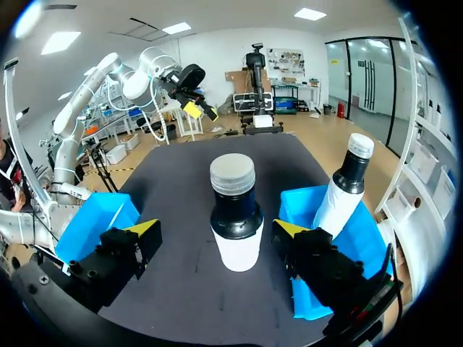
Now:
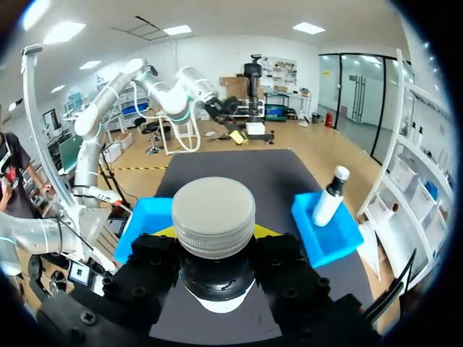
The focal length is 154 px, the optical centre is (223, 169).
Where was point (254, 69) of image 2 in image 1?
[256, 59]
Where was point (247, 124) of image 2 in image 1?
[254, 117]
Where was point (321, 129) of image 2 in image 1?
[333, 120]
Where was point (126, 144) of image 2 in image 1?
[132, 145]
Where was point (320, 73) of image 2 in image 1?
[328, 62]
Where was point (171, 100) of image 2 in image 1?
[133, 83]
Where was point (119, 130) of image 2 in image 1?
[126, 132]
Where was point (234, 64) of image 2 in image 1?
[238, 58]
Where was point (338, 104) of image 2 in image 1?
[349, 93]
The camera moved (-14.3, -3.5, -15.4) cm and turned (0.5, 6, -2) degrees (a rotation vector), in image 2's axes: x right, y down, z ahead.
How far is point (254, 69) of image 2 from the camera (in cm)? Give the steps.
Match in image 1: (256, 59)
Lens distortion: too large to triangulate
Estimated depth: about 208.4 cm
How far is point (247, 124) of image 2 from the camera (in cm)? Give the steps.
Match in image 1: (254, 117)
Lens distortion: small
Corrected for the turn = (254, 117) rotated by (-0.5, -6, 2) degrees = (239, 120)
Disparity in x = 239 - 247 = -8 px, too small to triangulate
Estimated depth: about 255.1 cm
